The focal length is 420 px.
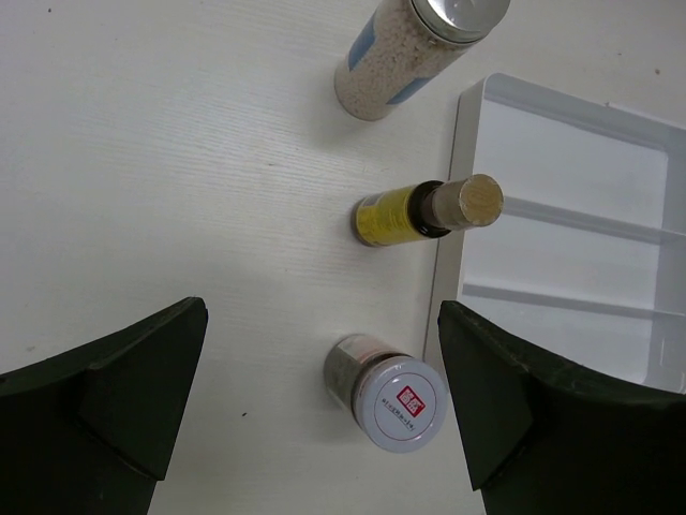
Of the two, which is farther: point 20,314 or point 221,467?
point 221,467

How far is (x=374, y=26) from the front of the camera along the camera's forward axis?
0.26m

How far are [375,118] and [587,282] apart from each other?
0.27m

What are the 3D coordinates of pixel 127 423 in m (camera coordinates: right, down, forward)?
(-0.048, 0.037, 0.095)

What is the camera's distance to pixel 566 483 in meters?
0.07

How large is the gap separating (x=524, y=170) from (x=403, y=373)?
24.9cm

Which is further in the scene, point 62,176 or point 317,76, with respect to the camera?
point 317,76

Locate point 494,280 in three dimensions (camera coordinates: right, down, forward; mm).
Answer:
(149, 18, 393)

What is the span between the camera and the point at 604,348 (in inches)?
16.84

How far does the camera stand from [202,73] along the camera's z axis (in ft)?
1.05

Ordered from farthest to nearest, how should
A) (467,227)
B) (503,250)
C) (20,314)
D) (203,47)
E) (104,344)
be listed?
(503,250) > (203,47) > (20,314) > (467,227) > (104,344)

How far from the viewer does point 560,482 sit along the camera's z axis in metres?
0.07

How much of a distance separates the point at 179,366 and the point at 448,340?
3.35 inches

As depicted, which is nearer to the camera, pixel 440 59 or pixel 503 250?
pixel 440 59

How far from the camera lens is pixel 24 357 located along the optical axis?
0.953 feet

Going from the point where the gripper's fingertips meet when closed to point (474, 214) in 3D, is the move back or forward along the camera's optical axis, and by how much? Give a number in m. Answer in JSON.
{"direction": "forward", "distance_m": 0.068}

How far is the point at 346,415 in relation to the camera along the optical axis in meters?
0.36

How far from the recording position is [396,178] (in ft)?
1.21

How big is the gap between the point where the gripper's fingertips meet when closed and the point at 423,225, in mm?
129

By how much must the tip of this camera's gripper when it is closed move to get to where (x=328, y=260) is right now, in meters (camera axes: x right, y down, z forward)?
(0.000, -0.018, 0.202)

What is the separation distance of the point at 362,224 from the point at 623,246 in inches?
11.77

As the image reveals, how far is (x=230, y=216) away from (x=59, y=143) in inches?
5.06

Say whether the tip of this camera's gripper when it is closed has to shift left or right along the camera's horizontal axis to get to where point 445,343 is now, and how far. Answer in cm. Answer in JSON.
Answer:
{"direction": "right", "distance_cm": 4.2}

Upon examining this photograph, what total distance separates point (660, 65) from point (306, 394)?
509mm

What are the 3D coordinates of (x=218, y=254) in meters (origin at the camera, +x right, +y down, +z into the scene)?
(-0.090, -0.005, 0.326)

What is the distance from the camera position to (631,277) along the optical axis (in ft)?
1.44

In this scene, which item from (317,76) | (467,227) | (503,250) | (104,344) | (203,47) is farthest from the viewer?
(503,250)
